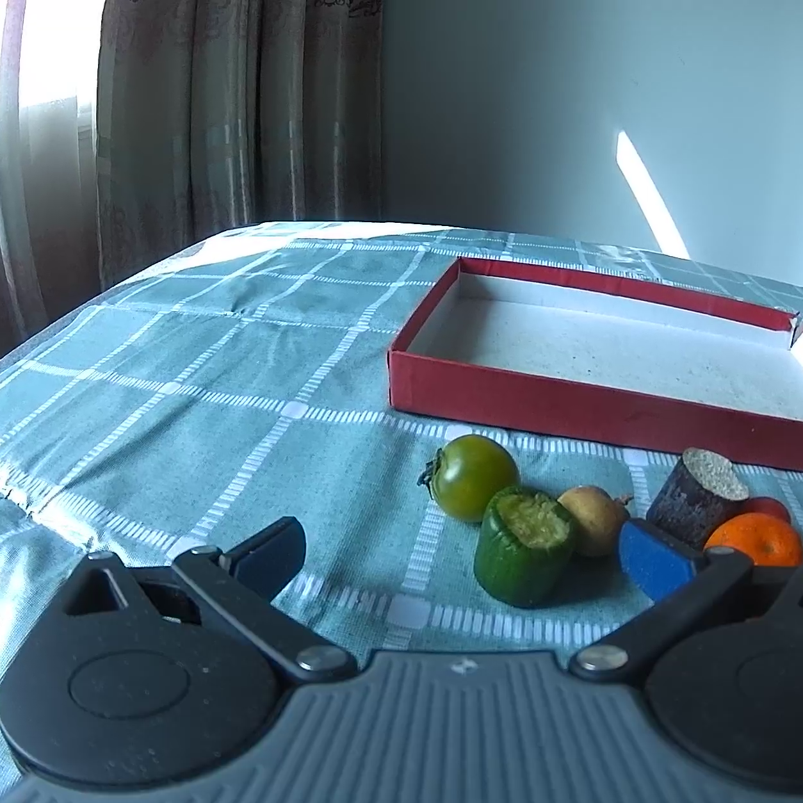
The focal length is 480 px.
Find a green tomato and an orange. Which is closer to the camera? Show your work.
Green tomato: at (474, 476), depth ~ 17.7 cm
Orange: at (757, 542), depth ~ 14.0 cm
Compare the depths: 14.0 < 17.7
Closer: orange
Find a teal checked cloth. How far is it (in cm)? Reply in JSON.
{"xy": [189, 397], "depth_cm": 24.8}
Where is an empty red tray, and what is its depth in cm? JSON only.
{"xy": [638, 420], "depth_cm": 22.1}
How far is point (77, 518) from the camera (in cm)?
15.8
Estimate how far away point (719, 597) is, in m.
0.071
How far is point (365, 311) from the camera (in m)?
0.361
